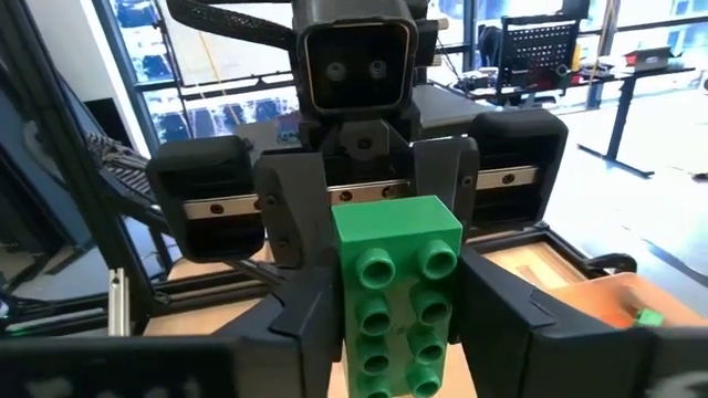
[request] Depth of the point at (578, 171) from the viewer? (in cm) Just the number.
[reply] 289
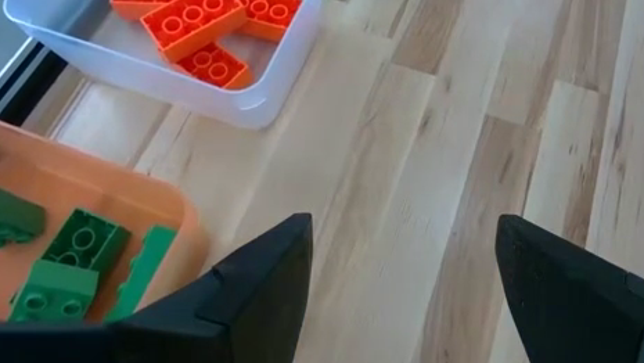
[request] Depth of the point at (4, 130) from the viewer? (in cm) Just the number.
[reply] 29
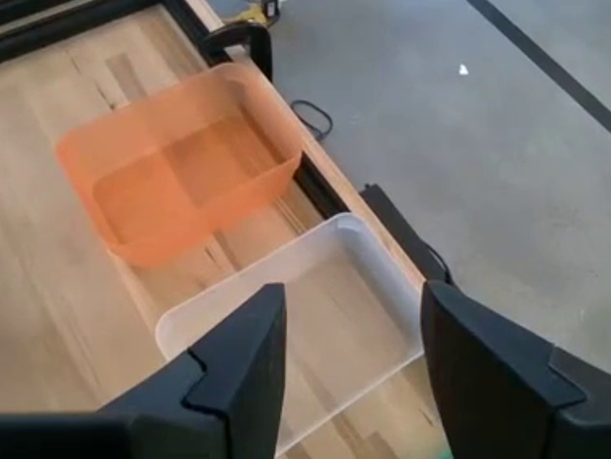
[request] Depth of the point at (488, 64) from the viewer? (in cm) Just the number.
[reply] 178
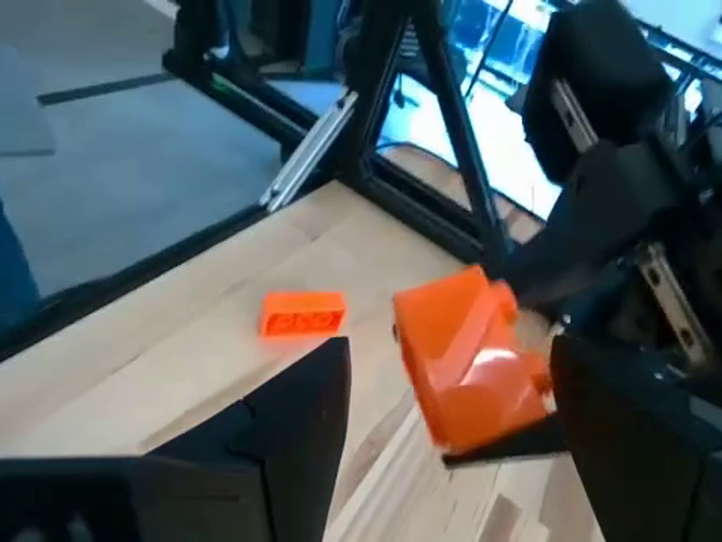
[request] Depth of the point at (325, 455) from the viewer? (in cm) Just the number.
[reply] 9
